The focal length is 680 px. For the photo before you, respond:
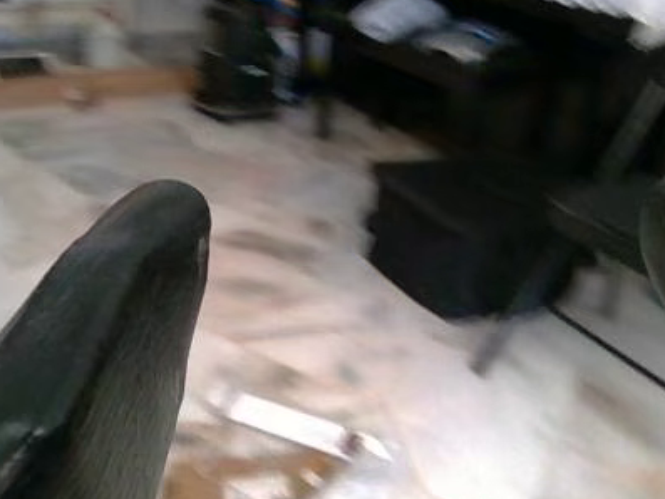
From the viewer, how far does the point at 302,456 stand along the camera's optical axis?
1.070 m

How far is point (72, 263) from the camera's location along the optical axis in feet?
0.249

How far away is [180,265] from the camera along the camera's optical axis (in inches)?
3.37

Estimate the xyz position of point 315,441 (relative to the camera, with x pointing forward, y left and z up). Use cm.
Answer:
(108.5, 2.7, -29.7)

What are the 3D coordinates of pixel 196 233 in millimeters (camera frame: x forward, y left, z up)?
(94, 19, 2)

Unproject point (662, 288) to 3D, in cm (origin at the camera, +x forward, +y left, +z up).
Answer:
(10.0, -4.8, -0.6)

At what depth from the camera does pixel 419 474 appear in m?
1.091

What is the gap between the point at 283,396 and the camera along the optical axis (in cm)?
120.4

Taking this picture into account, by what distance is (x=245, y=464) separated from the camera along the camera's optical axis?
1.054 m

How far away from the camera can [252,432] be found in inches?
43.64

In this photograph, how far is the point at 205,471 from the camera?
3.396 feet

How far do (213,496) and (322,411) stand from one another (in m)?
0.253

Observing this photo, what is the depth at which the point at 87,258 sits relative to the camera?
7.6 cm
